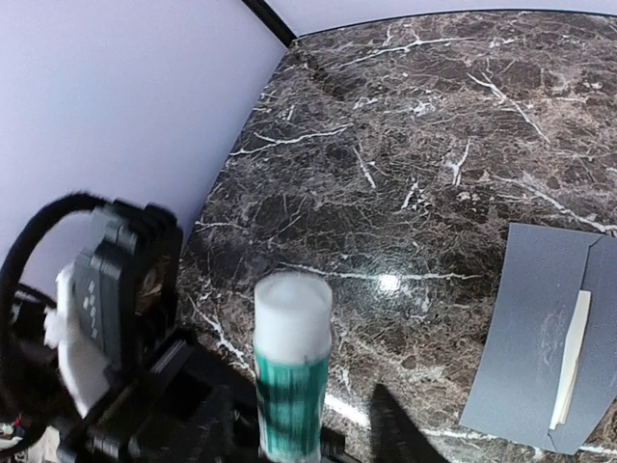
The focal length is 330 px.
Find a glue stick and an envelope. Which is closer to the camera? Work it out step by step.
Glue stick: pixel (292, 340), depth ≈ 8.1 cm
Envelope: pixel (551, 264), depth ≈ 26.6 cm
Depths: 8.1 < 26.6
Closer to the camera: glue stick
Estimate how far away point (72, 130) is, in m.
0.47
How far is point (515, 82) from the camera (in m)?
0.36
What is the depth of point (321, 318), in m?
0.08
